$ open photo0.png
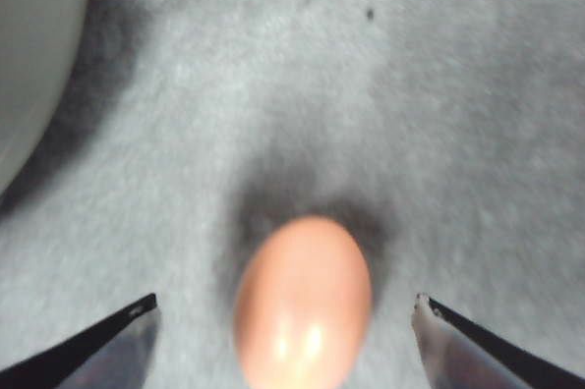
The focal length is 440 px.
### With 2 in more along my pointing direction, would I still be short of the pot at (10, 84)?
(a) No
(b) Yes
(a) No

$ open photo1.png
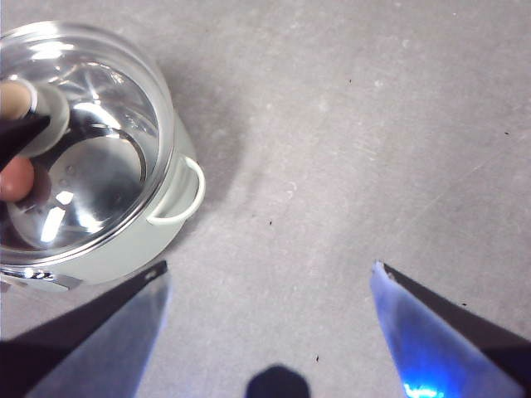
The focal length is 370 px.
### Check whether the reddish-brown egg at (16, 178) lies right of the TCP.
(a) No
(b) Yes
(a) No

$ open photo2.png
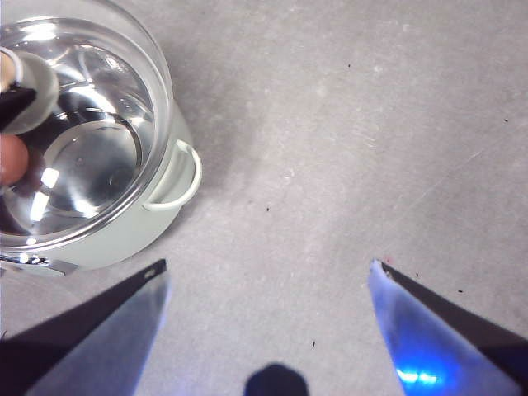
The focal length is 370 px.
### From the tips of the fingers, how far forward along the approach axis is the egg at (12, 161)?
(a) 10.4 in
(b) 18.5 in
(a) 10.4 in

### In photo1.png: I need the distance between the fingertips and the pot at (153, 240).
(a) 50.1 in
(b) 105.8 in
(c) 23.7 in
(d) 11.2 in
(d) 11.2 in

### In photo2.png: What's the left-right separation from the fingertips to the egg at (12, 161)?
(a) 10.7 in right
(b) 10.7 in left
(b) 10.7 in left

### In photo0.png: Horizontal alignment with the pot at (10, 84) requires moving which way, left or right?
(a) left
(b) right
(a) left

